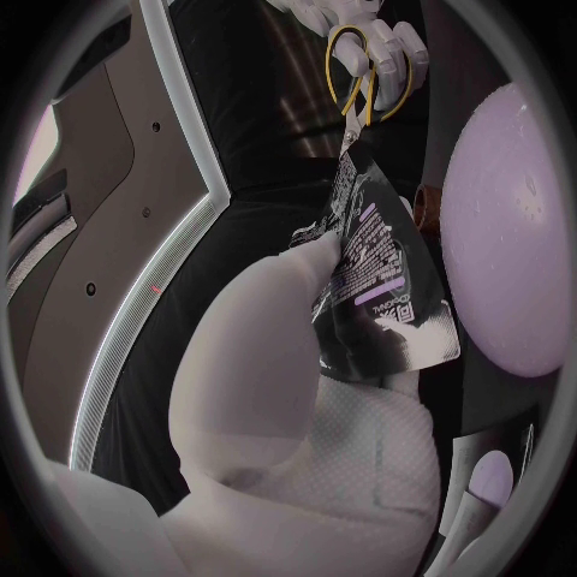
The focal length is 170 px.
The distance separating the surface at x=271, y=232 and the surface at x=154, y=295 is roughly 1077 mm.
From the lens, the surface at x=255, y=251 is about 1031 mm away.
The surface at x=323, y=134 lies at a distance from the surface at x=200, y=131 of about 1071 mm.
